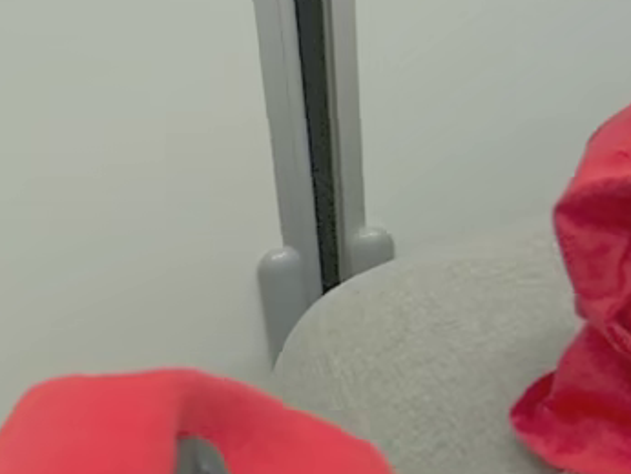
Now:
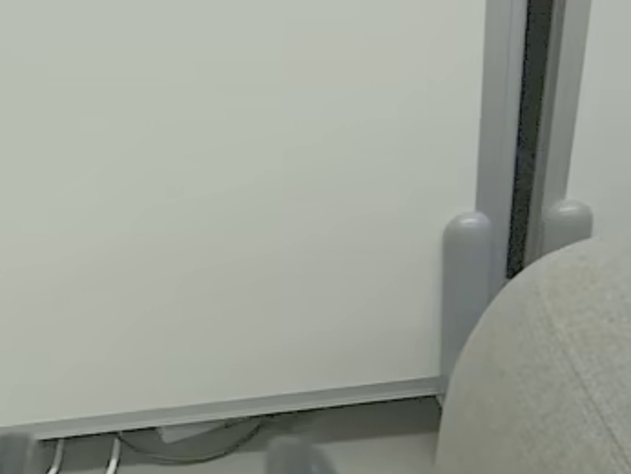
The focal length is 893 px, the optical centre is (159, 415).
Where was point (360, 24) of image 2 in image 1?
[140, 82]
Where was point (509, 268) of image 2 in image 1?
[325, 297]
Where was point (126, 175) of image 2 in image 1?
out of view
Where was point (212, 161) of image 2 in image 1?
[17, 227]
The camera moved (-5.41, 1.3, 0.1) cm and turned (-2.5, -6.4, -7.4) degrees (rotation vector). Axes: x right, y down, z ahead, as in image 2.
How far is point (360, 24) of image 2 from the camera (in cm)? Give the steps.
In image 1: (140, 82)
Lens distortion: small
Corrected for the turn = (140, 82) rotated by (2.5, 6.4, 7.4) degrees = (287, 41)
Disparity in x = 287 - 360 = -73 px
Pixels from centre = 287 - 159 = 128 px
Depth = (focal length · move right - pixels from centre · move ahead) / disparity = (893 · (-5.41) - 128 · 0.1) / (-73) = (-4831.13 - 12.8) / (-73) = -4843.93 / (-73) = 66.4 cm
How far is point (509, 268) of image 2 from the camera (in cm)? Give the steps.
In image 1: (325, 297)
Lens distortion: small
Corrected for the turn = (325, 297) rotated by (2.5, 6.4, 7.4) degrees = (449, 283)
Disparity in x = 449 - 509 = -60 px
Pixels from centre = 449 - 159 = 290 px
Depth = (focal length · move right - pixels from centre · move ahead) / disparity = (893 · (-5.41) - 290 · 0.1) / (-60) = (-4831.13 - 29) / (-60) = -4860.13 / (-60) = 81.0 cm
